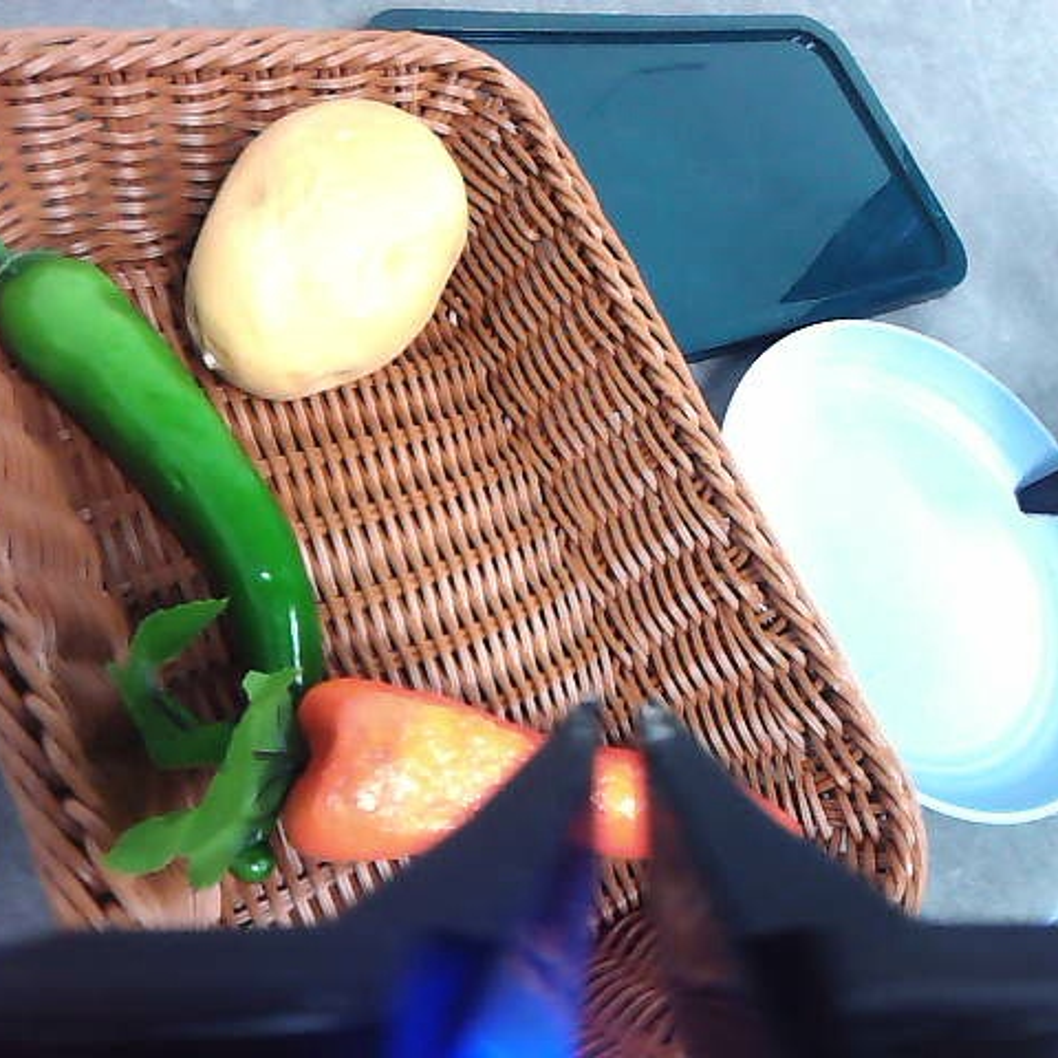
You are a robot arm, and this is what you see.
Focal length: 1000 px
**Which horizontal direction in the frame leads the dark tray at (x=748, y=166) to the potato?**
left

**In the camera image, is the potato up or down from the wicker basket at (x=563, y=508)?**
up

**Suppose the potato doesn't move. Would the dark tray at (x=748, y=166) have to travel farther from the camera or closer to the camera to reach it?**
closer

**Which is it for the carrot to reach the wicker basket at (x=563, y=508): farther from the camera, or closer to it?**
farther

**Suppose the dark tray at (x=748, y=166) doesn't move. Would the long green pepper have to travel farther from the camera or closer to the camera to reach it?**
farther

